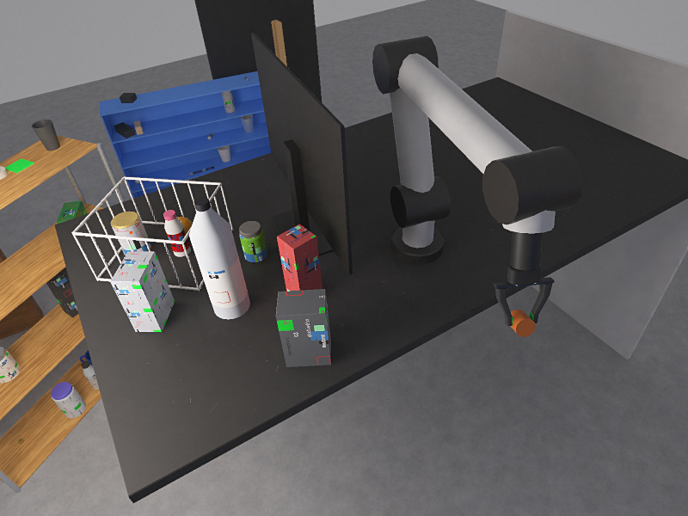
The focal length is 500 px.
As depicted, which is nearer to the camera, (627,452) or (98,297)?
(98,297)

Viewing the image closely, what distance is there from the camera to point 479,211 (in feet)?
4.768

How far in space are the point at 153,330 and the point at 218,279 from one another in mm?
217

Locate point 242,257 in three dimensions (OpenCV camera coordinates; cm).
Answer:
(-27.3, -0.1, 135.4)

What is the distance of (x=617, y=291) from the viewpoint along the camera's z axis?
80.31 inches

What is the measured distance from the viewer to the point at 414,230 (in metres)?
1.260

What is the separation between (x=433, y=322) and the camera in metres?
1.150

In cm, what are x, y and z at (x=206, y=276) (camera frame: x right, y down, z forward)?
(-30.2, 4.1, 110.3)

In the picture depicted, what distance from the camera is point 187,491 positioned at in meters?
1.808

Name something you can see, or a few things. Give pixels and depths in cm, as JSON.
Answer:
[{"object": "box", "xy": [304, 328], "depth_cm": 99.3}, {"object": "monitor", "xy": [306, 156], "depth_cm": 118.3}, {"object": "bottle", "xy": [218, 261], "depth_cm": 107.0}]

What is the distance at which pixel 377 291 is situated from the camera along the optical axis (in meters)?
1.231

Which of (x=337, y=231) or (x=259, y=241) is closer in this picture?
(x=337, y=231)

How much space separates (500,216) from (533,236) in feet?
0.215

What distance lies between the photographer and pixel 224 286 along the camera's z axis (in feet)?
3.669

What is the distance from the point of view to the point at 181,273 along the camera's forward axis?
1.317 meters

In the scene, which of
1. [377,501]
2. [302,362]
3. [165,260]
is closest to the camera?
[302,362]

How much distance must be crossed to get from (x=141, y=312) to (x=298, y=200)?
0.470 metres

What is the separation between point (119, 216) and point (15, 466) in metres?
1.253
